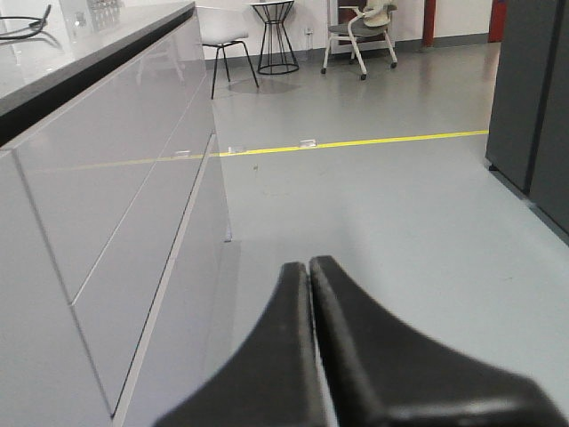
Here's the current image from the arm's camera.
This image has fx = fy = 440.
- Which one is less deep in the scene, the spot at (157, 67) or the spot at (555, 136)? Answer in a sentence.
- I'd say the spot at (157, 67).
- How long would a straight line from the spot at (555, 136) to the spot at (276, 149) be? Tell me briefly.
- 1.50 m or so.
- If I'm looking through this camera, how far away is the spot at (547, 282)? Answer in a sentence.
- Its depth is about 1.46 m.
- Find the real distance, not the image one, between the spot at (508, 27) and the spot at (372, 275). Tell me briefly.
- roughly 1.20 m
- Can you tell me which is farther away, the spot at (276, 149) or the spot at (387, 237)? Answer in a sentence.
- That's the spot at (276, 149).
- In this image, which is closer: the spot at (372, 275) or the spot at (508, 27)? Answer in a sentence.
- It's the spot at (372, 275).
